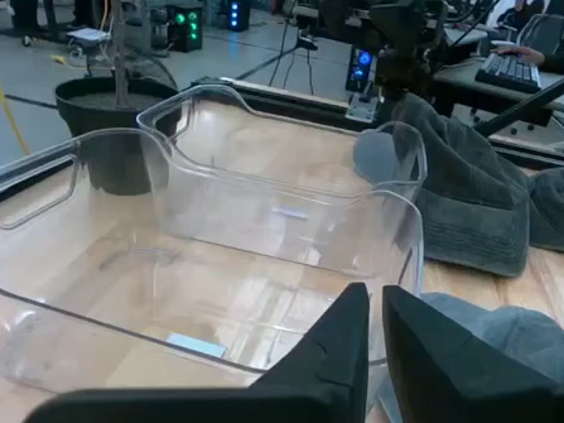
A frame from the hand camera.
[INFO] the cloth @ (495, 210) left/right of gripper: right
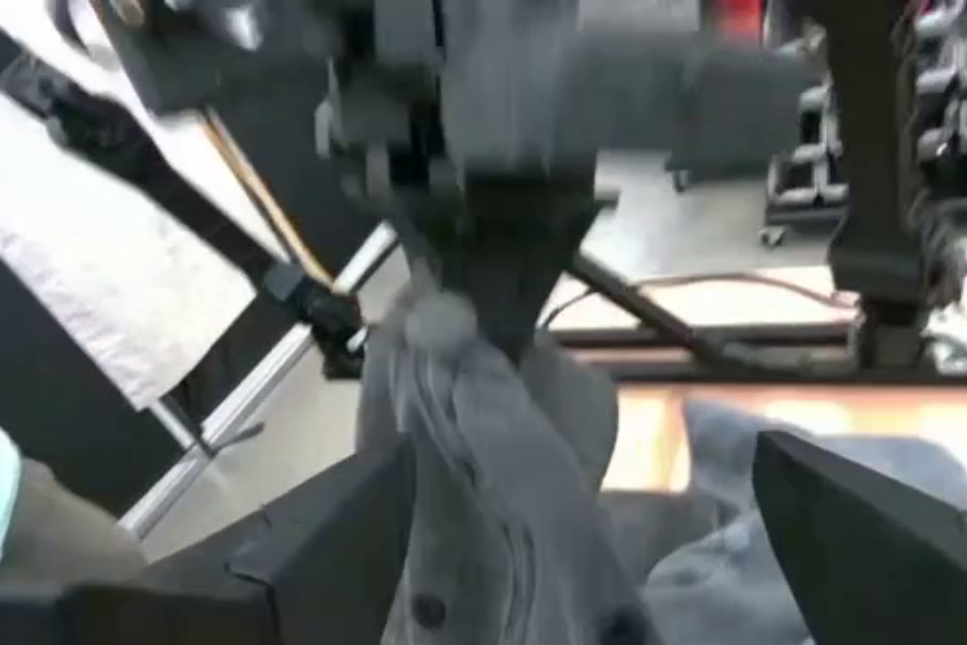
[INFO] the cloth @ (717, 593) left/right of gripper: right
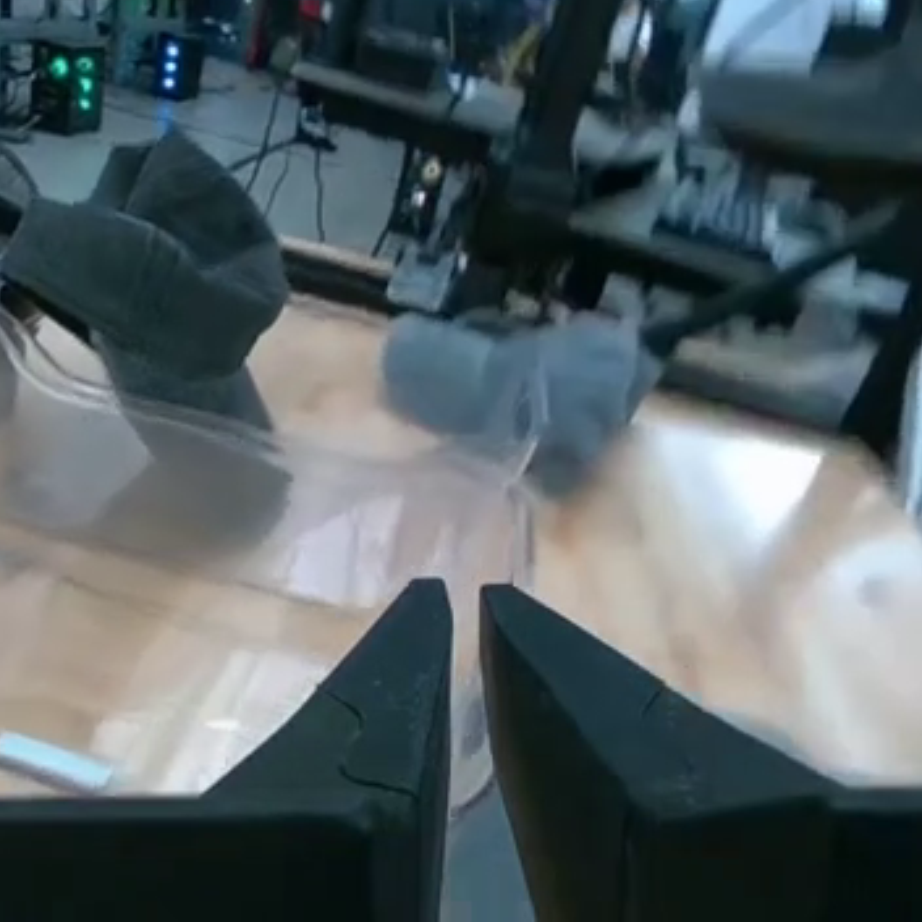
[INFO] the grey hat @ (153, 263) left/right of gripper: left
